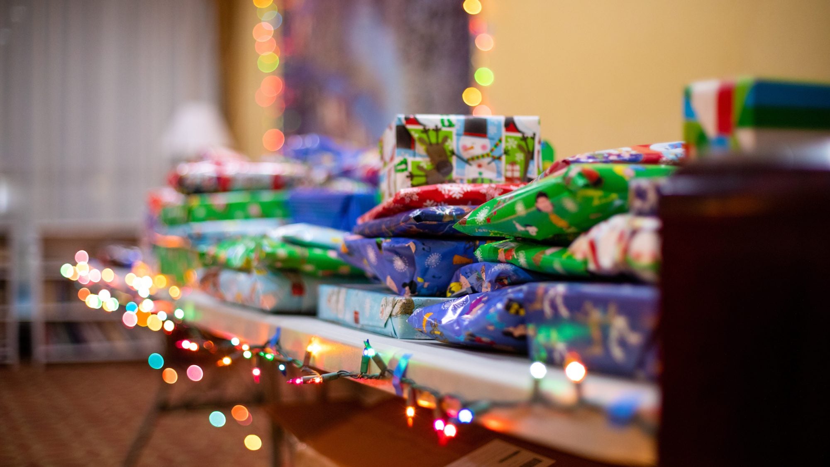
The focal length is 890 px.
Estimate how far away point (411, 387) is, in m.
1.02
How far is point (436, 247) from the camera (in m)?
1.26
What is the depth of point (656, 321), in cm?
82.1
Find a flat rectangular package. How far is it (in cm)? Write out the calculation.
Pixel: (458, 150)
Edges: (380, 155), (539, 145)
Size in pixels = √((539 − 380)² + (155 − 145)²) = 159 px
Physical size ≈ 25.0 cm
Distance from the camera = focal length × physical size ÷ size in pixels = 890 × 25.0 ÷ 159 = 139.9 cm
